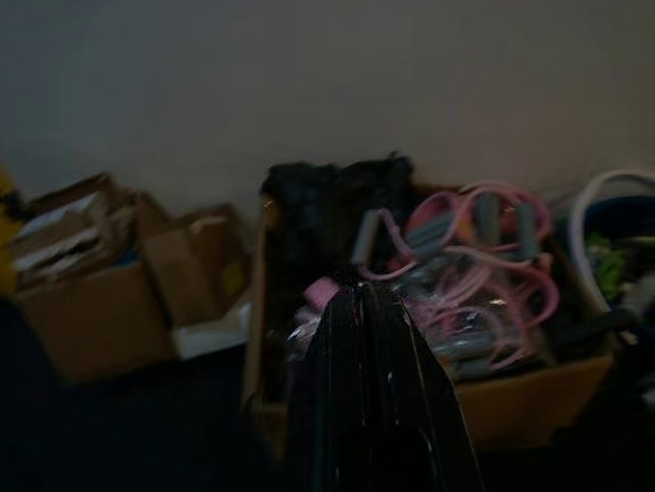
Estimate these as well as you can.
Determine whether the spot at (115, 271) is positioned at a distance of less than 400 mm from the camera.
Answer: no
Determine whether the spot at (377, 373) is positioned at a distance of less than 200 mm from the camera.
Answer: yes
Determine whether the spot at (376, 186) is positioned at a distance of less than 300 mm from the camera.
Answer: no
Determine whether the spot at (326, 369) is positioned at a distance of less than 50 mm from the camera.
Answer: no
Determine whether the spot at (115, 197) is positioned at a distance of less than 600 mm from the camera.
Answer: no
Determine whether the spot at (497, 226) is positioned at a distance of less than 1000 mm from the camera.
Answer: yes
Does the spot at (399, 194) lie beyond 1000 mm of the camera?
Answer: no
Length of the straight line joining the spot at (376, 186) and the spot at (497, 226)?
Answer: 219 mm
